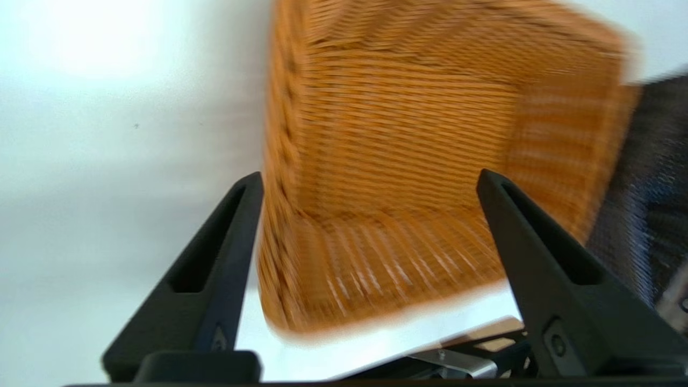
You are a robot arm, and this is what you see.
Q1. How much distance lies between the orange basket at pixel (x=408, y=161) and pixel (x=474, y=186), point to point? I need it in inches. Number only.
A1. 3.3

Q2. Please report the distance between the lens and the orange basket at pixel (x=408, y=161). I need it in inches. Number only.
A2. 11.1

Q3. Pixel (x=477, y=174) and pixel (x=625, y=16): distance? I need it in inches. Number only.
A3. 11.3

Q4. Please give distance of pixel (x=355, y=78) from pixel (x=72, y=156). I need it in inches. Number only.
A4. 6.8

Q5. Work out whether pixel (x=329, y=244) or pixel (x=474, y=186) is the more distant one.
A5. pixel (x=474, y=186)

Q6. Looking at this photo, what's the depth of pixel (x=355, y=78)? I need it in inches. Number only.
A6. 9.5

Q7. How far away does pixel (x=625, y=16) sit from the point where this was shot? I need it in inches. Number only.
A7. 15.7

